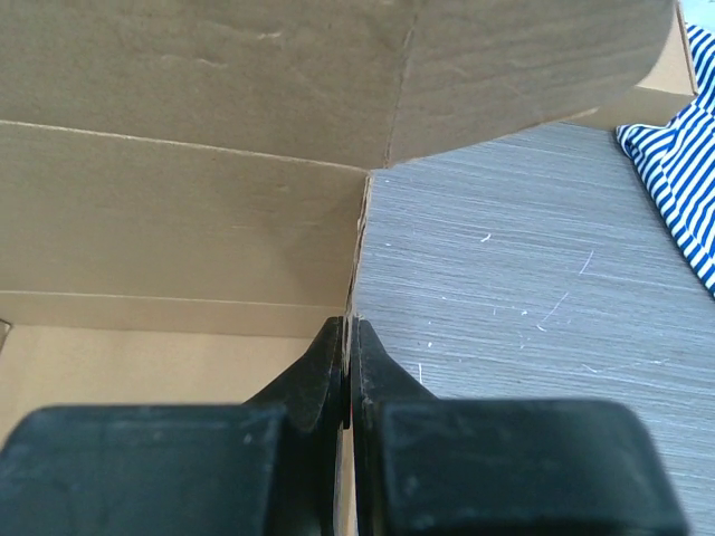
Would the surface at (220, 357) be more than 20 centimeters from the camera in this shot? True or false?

true

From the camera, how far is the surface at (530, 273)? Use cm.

~37.7 centimeters

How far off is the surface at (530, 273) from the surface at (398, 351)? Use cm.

~13.8 centimeters

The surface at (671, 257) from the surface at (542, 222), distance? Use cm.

~12.3 centimeters

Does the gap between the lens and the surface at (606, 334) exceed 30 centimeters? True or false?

true

